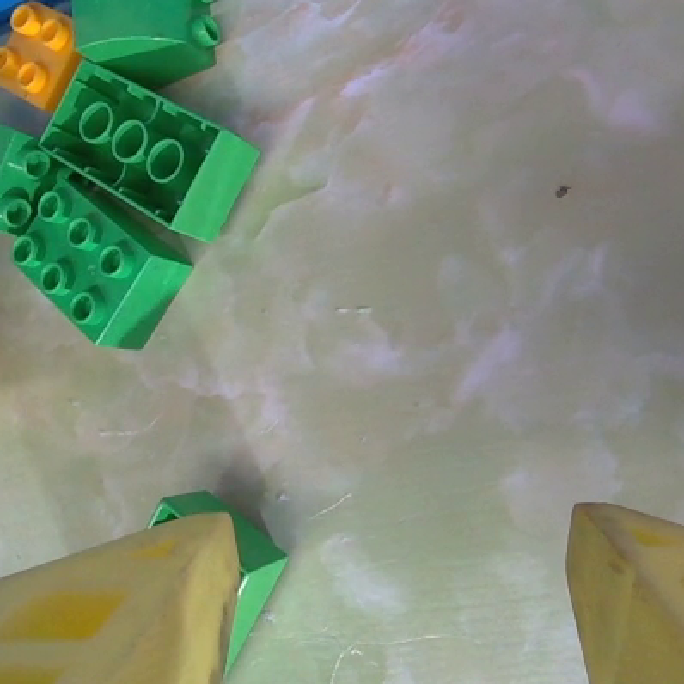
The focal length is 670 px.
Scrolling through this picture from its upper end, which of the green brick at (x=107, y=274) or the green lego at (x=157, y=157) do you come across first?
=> The green lego.
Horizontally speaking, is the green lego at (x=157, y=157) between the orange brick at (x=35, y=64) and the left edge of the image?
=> No.
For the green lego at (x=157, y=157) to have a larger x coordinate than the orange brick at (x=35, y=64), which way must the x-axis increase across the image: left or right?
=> Right.
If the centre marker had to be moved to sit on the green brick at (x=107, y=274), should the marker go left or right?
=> Left.
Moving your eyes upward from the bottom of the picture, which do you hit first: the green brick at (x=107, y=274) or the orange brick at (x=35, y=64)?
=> The green brick.
